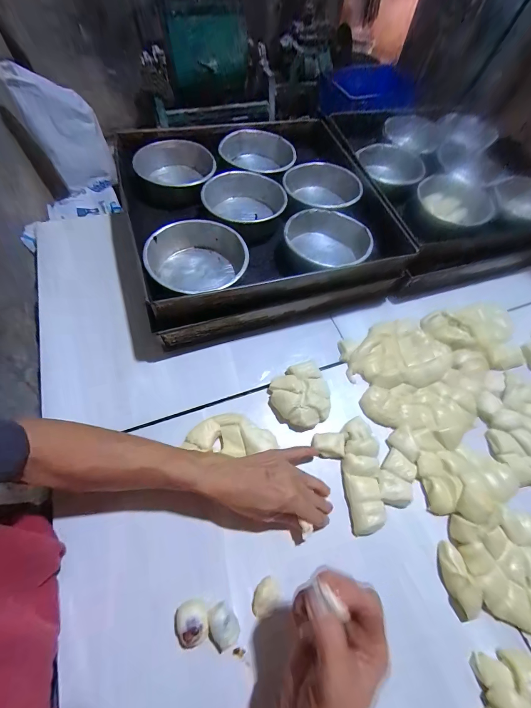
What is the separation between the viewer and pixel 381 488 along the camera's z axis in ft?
1.300

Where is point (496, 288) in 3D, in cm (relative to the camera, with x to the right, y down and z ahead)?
(49.8, -14.1, 61.8)

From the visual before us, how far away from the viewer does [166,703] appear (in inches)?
11.94

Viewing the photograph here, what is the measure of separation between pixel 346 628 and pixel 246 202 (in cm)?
66.7

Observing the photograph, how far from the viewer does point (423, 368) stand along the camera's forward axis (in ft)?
1.608

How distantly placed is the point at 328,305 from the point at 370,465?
0.925 feet

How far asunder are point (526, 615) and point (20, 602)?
1.799 ft

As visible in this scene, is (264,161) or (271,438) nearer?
(271,438)

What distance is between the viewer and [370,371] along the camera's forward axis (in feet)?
1.595

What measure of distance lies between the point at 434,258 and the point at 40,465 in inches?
26.69

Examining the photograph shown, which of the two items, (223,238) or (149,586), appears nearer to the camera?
(149,586)

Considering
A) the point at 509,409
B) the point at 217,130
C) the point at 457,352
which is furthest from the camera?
the point at 217,130

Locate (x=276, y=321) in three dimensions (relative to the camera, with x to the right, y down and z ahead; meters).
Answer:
(0.021, -0.059, 0.523)

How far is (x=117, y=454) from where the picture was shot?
319mm

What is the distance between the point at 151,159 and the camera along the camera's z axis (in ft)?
1.973

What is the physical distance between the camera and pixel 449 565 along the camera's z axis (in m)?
0.358

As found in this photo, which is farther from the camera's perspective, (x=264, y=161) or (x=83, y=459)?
(x=264, y=161)

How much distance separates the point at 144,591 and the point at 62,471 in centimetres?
19.4

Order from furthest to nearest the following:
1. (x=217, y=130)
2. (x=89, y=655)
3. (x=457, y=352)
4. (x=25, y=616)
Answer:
(x=217, y=130) → (x=457, y=352) → (x=89, y=655) → (x=25, y=616)

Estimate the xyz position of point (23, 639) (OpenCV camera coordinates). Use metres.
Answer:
(-0.217, 0.256, 0.257)

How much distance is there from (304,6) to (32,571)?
2.755 metres

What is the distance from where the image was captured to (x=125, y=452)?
32.3 centimetres

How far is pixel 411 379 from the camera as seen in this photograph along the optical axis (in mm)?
479
